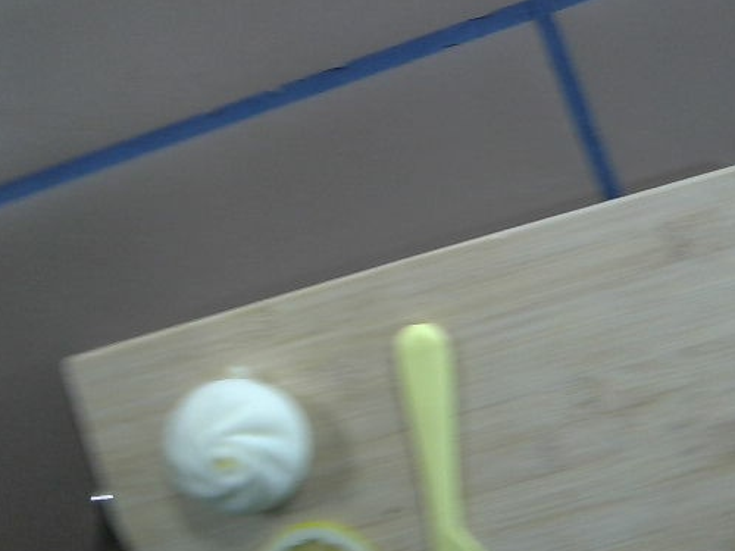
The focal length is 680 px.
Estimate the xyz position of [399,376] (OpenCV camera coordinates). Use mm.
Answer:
(14, 46, 311)

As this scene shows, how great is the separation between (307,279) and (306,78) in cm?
9.8

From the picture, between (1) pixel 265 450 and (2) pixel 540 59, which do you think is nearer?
(1) pixel 265 450

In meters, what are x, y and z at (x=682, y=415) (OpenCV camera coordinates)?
(0.143, 0.063, 0.307)

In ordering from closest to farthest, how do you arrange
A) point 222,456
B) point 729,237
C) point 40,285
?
point 222,456 → point 729,237 → point 40,285

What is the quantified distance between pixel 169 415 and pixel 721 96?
301 millimetres

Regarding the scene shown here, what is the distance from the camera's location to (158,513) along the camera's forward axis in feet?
1.054

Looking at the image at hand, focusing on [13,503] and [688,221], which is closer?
[688,221]

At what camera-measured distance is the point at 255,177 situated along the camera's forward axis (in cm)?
33.3

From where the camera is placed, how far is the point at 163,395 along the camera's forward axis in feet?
1.052

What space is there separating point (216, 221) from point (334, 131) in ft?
0.236

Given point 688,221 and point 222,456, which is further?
point 688,221

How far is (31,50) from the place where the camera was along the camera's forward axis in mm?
337

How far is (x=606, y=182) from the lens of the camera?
323mm

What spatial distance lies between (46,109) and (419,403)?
23.0 centimetres

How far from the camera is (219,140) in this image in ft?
1.093

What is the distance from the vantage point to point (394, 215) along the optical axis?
0.329 metres

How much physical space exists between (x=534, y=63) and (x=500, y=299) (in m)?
0.115

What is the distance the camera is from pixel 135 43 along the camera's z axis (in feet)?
1.096

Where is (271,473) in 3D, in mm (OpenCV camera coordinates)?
(-40, 82, 287)

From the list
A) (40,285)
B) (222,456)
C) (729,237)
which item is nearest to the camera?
(222,456)

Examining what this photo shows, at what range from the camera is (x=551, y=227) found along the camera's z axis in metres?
0.310

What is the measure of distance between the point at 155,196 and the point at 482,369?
17.8 cm
